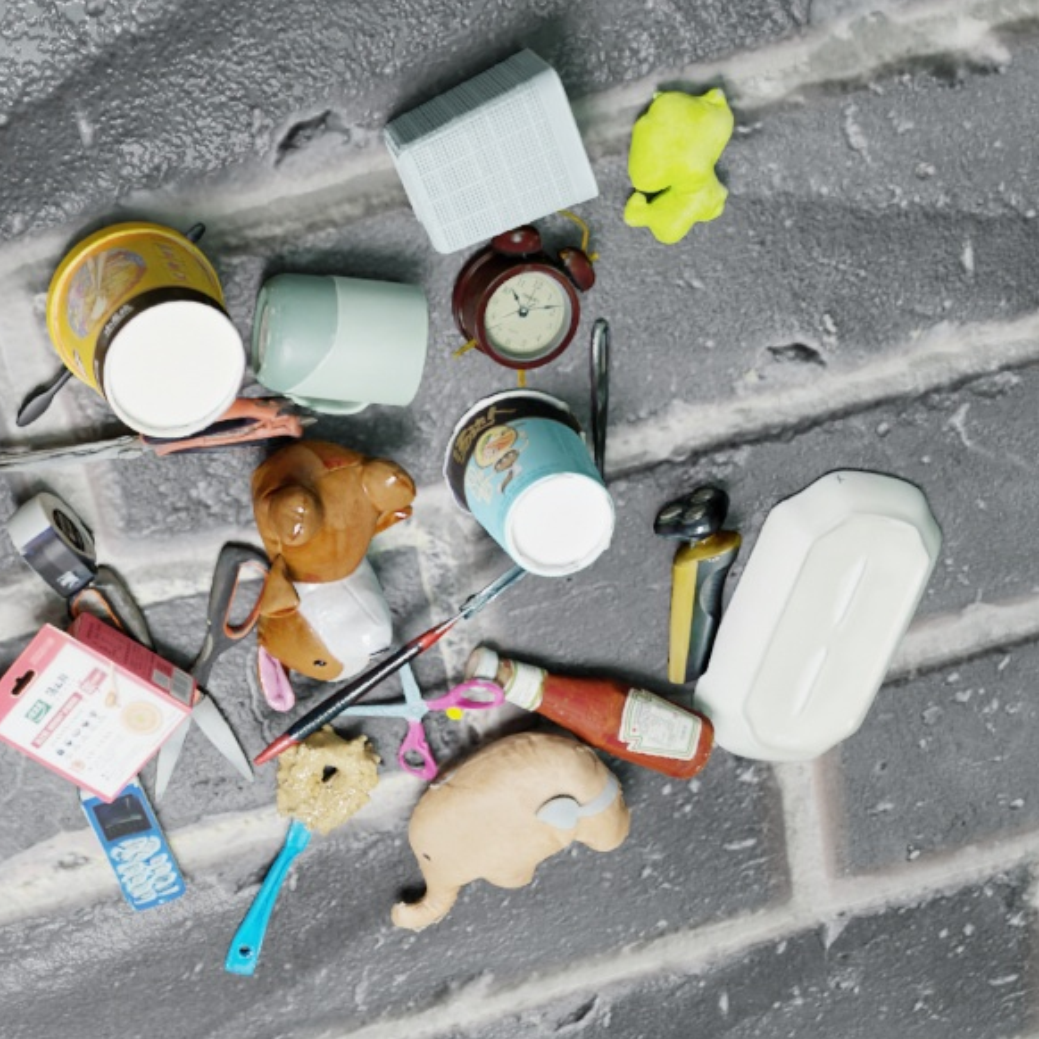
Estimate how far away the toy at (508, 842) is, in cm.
131.9
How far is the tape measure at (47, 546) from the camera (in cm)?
115.0
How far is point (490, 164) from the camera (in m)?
1.026
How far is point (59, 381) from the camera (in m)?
1.110
